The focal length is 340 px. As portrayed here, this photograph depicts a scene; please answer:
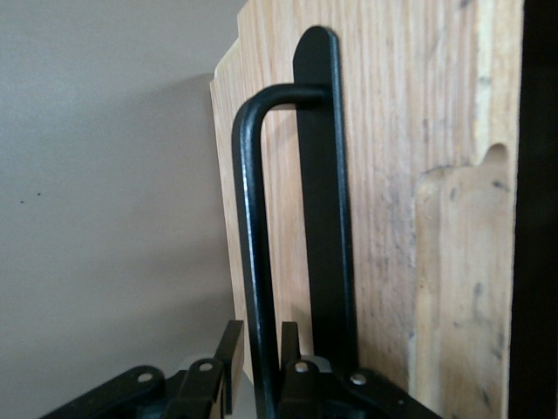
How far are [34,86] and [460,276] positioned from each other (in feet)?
1.105

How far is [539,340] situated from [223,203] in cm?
27.4

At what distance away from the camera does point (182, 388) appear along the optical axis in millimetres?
101

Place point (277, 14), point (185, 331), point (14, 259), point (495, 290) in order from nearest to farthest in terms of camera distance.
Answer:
1. point (495, 290)
2. point (277, 14)
3. point (14, 259)
4. point (185, 331)

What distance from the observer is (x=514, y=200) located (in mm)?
83

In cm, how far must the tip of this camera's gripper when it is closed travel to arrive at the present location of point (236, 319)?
19.0

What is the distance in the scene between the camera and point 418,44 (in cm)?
8.9

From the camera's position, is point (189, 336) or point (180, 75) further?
point (189, 336)

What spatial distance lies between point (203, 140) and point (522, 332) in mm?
302

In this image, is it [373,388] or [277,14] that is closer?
[373,388]

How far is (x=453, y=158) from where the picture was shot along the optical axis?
3.33 inches

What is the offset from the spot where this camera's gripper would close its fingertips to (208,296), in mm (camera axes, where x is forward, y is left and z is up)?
(194, 65, -34)

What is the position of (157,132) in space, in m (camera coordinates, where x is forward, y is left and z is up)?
(0.320, 0.118, 0.078)

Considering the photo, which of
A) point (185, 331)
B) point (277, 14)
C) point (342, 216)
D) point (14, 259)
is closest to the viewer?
point (342, 216)

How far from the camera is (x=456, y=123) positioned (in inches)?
3.24

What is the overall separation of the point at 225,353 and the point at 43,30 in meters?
0.306

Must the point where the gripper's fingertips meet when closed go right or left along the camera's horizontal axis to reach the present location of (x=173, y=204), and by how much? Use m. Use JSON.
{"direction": "left", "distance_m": 0.094}

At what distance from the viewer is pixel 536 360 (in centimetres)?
10.0

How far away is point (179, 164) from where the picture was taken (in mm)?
331

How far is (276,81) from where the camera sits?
16.4cm

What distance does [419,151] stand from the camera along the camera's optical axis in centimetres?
9.3

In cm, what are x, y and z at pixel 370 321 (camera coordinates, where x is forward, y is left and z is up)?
(12.0, -3.2, -3.8)

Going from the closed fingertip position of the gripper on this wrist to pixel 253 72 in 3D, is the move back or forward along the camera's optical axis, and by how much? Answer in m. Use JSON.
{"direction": "forward", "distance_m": 0.030}

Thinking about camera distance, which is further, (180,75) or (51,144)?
(180,75)

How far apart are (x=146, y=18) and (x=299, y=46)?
0.786ft

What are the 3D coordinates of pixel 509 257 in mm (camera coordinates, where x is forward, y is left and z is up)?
(86, -59, -11)

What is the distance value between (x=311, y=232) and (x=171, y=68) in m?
0.256
